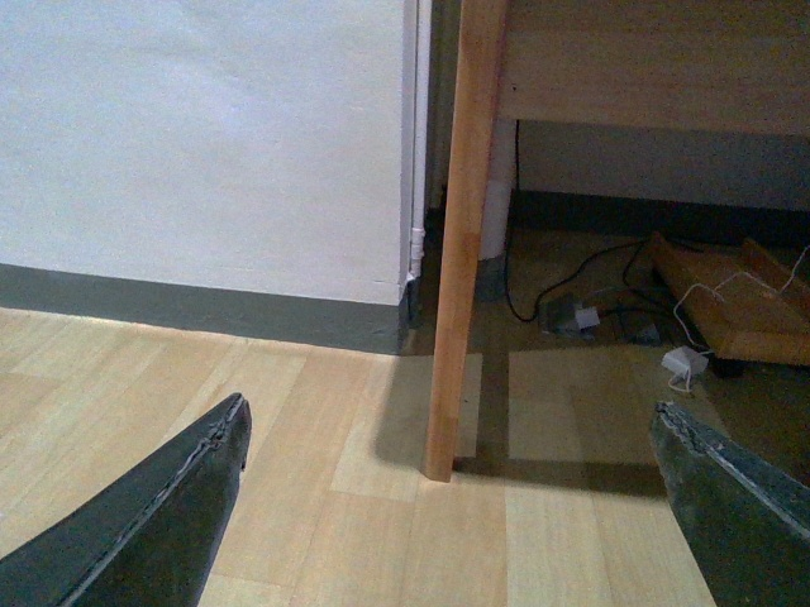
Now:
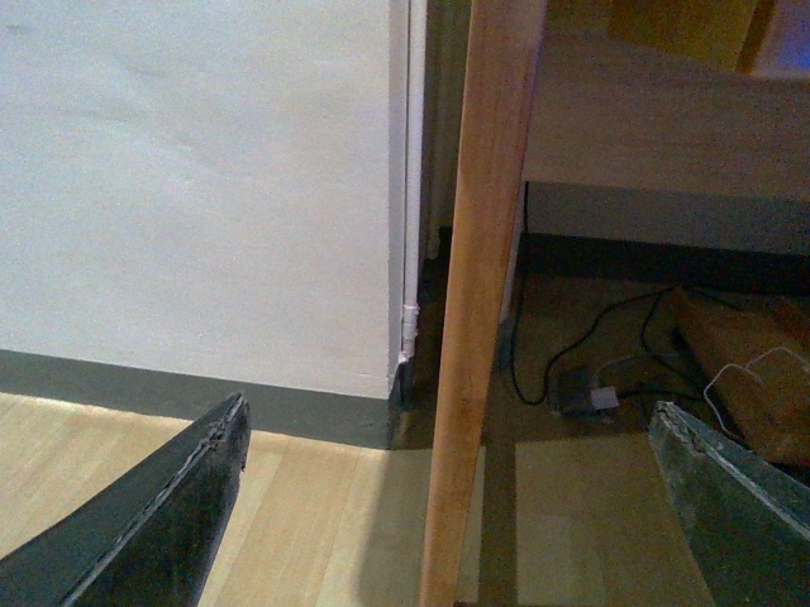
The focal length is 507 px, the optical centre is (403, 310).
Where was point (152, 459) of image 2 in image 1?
on the gripper
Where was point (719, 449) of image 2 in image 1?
on the gripper
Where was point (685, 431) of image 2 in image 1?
on the gripper
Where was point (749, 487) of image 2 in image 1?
on the gripper
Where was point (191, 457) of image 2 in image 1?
on the gripper
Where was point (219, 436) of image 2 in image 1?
on the gripper
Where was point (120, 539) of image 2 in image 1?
on the gripper
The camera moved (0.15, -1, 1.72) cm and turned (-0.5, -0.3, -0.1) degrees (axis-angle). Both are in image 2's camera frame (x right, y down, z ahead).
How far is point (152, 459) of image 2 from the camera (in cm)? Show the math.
Match in image 1: it moves with the camera, so can't triangulate
Depth by eye ≈ 7.8 cm
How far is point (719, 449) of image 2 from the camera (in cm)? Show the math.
Match in image 1: it moves with the camera, so can't triangulate
Depth by eye ≈ 8.3 cm
